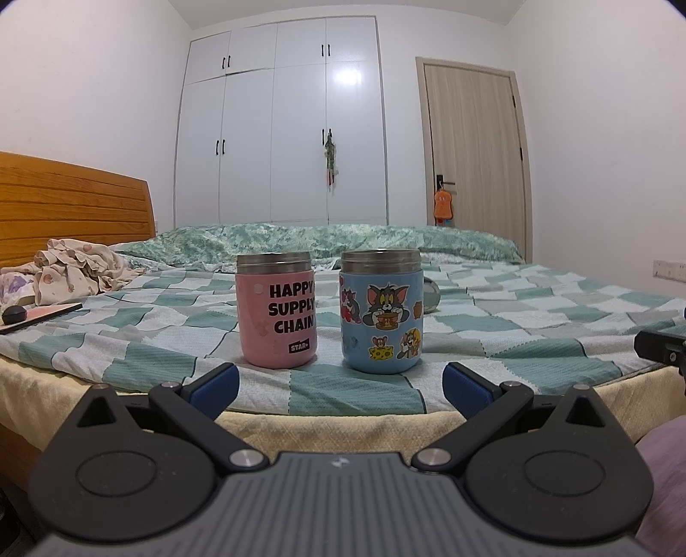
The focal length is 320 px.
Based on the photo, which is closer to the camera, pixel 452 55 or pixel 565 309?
pixel 565 309

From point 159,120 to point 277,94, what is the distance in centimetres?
98.5

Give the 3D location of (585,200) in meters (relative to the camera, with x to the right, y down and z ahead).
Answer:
(1.593, -0.571, 1.628)

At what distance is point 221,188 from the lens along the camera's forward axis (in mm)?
2333

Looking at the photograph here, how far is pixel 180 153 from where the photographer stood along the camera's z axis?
90.49 inches

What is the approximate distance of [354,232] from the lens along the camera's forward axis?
124.7 cm

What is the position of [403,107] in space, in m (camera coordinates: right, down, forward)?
(0.457, -1.406, 2.215)

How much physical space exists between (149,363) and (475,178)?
8.263ft

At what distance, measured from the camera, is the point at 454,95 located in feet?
7.172

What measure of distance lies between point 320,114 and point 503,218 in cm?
166.1

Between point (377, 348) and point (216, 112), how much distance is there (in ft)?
8.895

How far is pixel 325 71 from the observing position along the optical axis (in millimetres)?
2183

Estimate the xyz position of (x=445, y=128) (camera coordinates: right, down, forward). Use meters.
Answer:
(0.794, -1.250, 2.229)

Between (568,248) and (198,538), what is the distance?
246.2 centimetres

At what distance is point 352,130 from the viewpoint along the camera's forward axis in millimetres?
2250

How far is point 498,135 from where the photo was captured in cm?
221.8

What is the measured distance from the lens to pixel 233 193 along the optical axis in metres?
2.336

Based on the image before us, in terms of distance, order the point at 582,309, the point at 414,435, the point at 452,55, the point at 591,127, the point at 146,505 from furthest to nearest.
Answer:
the point at 452,55 → the point at 591,127 → the point at 582,309 → the point at 414,435 → the point at 146,505

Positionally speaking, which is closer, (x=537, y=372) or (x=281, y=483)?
(x=281, y=483)

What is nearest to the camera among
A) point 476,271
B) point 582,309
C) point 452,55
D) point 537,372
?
point 537,372

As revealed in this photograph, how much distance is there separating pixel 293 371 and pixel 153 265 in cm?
109.5

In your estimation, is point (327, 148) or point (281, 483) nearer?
point (281, 483)

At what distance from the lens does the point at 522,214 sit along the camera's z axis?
2.296 m
